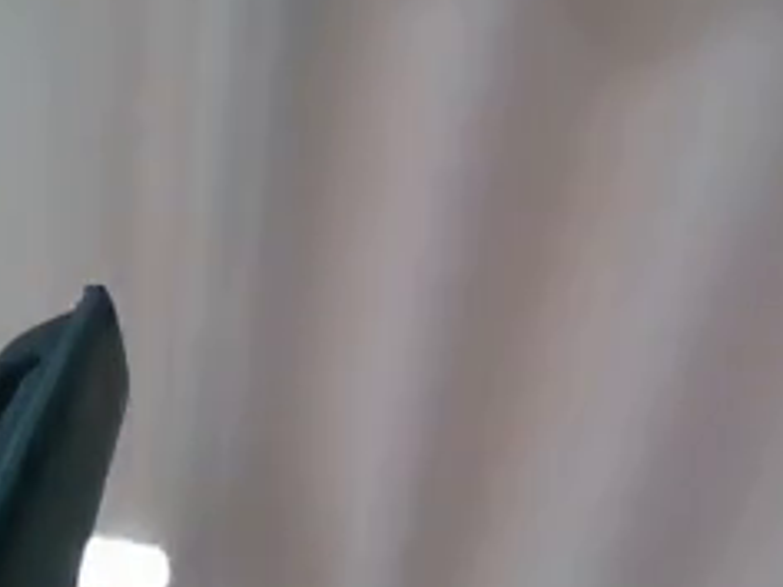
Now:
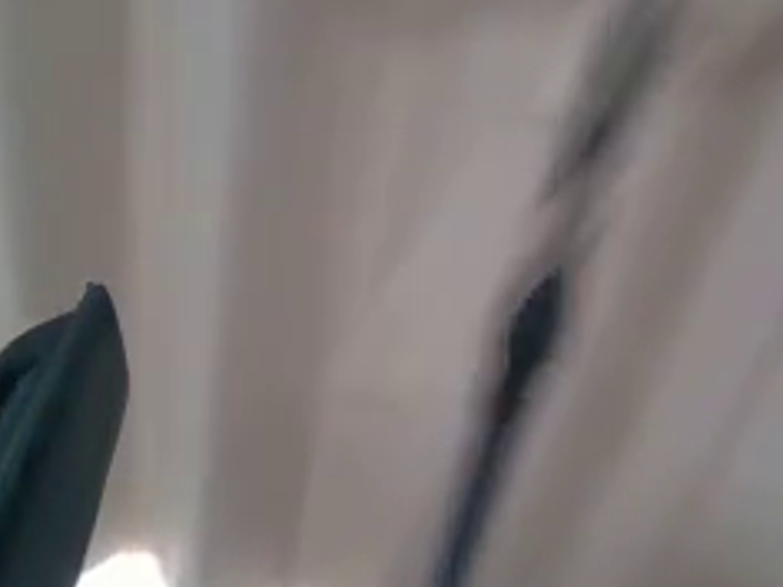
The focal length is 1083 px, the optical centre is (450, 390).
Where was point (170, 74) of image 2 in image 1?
[642, 195]
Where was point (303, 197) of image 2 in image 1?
[762, 357]
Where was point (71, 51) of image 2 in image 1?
[540, 155]
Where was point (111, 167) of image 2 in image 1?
[547, 291]
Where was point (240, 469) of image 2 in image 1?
out of view
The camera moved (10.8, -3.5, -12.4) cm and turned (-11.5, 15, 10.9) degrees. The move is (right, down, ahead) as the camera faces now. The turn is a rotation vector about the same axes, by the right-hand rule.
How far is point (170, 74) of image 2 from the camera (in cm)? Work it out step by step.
In image 1: (642, 195)
Lens distortion: small
Without the rotation = (642, 195) rotated by (11.5, -15, -10.9) degrees = (296, -46)
Disparity in x = 296 - 170 = 126 px
Pixels from centre = 296 - 450 = -154 px
Depth = (focal length * move right - pixels from centre * move ahead) / disparity = (1083 * 10.8 - (-154) * (-12.4)) / 126 = (11696.4 - 1909.6) / 126 = 9786.8 / 126 = 77.7 cm
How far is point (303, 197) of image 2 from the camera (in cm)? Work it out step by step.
In image 1: (762, 357)
Lens distortion: small
Without the rotation = (762, 357) rotated by (11.5, -15, -10.9) degrees = (443, 109)
Disparity in x = 443 - 303 = 140 px
Pixels from centre = 443 - 450 = -7 px
Depth = (focal length * move right - pixels from centre * move ahead) / disparity = (1083 * 10.8 - (-7) * (-12.4)) / 140 = (11696.4 - 86.8) / 140 = 11609.6 / 140 = 82.9 cm
